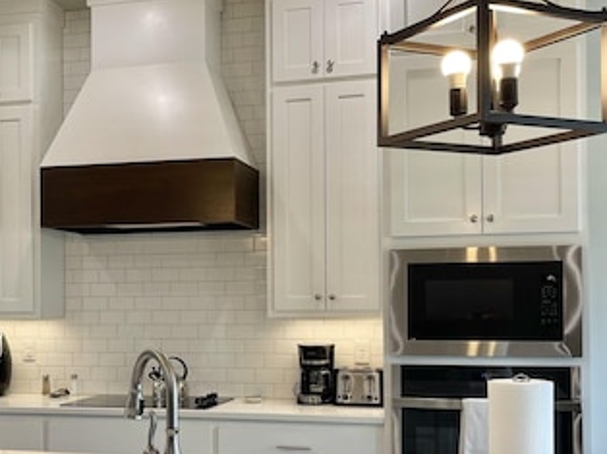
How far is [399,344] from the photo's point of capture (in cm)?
383

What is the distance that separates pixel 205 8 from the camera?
4.45 metres

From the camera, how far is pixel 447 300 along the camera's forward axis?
3817 millimetres

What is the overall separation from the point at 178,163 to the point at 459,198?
1225mm

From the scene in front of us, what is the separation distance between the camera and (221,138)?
418 centimetres

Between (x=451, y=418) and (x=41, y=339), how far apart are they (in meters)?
2.23

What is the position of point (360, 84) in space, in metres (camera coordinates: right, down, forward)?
(0.25, -0.63, 4.24)

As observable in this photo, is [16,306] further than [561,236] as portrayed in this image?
Yes

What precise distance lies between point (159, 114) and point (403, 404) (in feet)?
5.57

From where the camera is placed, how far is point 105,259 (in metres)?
4.78

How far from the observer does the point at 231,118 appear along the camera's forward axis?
14.4ft

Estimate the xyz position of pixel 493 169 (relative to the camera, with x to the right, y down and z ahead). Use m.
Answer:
(0.75, -0.23, 3.83)

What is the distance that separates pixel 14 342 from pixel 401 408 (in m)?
2.19

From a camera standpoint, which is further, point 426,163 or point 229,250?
point 229,250

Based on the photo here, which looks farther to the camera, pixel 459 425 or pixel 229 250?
pixel 229 250

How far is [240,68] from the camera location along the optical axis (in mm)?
4690

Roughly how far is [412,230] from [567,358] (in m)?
0.77

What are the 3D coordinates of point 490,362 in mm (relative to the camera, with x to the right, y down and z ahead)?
(731, 539, 3760)

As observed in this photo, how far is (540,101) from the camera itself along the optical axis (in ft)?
12.6

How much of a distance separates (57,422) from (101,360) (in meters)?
0.63

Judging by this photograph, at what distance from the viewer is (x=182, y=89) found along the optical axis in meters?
4.32
